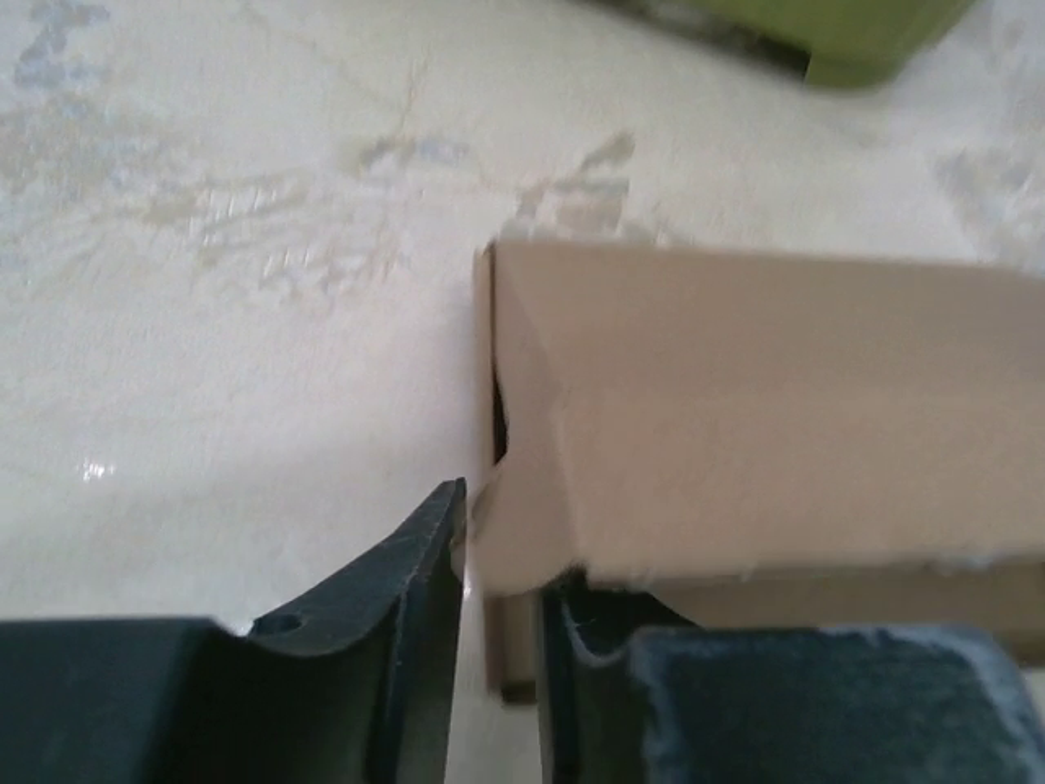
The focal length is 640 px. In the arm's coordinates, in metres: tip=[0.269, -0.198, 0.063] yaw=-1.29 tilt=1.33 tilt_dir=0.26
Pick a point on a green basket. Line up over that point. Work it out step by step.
Green basket: at (858, 41)
Going straight down, the gripper lands at: (489, 557)
Gap right in the picture ≈ 0.156 m
Gap up in the picture ≈ 0.224 m
Picture right, in the arm's axes = (cos(yaw), sin(yaw)) = (cos(-1.29), sin(-1.29)) = (0.277, -0.961)
Picture up, in the arm's axes = (-sin(yaw), cos(yaw)) = (0.961, 0.277)
Move = gap right · picture right + gap up · picture up = 0.156 · (0.277, -0.961) + 0.224 · (0.961, 0.277) = (0.258, -0.088) m
Target = tip + move = (0.269, -0.198) + (0.258, -0.088) = (0.527, -0.286) m
Length of the move = √(0.258² + (-0.088)²) = 0.273 m
Already lined up (within 0.02 m)? 0.273 ≥ 0.02, so no
